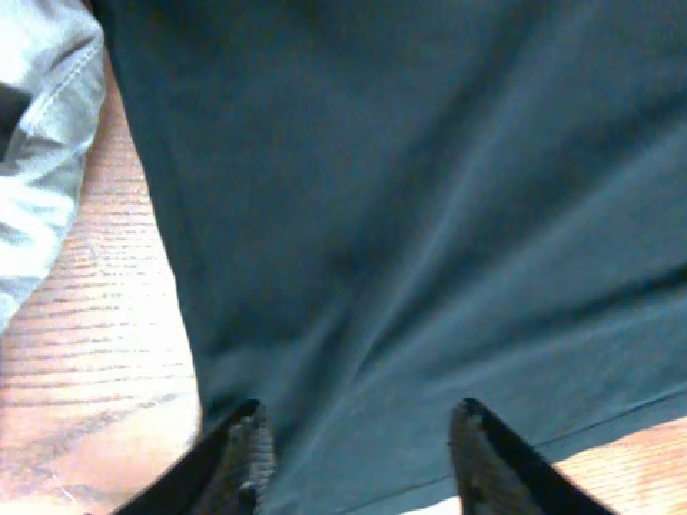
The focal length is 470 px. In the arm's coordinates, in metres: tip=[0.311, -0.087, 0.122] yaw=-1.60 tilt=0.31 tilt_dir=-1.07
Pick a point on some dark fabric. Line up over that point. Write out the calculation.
Dark fabric: at (483, 193)
Spot straight below the gripper: (285, 251)
Error right in the picture ≈ 0.096 m
Error up in the picture ≈ 0.024 m
Picture right, in the arm's axes = (cos(yaw), sin(yaw)) = (cos(-1.60), sin(-1.60)) = (-0.029, -1.000)
Picture up, in the arm's axes = (-sin(yaw), cos(yaw)) = (1.000, -0.029)
Move = error right · picture right + error up · picture up = 0.096 · (-0.029, -1.000) + 0.024 · (1.000, -0.029) = (0.021, -0.097) m
Goal = tip + move = (0.311, -0.087) + (0.021, -0.097) = (0.332, -0.184) m
Length of the move = √(0.021² + (-0.097)²) = 0.099 m
Lined up before moving (within 0.02 m)? 0.099 ≥ 0.02, so no
